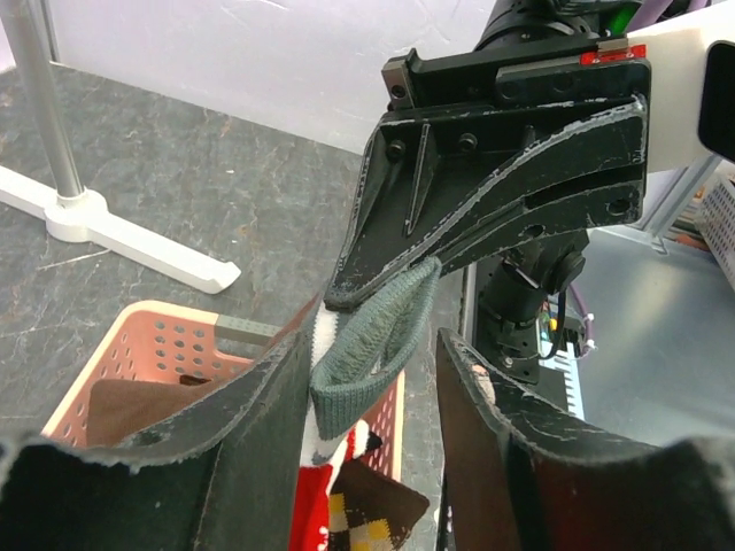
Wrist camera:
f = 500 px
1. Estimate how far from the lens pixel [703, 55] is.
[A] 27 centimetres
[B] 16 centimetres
[B] 16 centimetres
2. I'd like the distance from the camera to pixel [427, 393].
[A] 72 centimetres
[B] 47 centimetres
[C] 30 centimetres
[B] 47 centimetres
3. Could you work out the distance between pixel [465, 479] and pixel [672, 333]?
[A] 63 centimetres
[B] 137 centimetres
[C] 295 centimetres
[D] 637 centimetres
[A] 63 centimetres
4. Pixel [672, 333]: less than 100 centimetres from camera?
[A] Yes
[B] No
[A] Yes
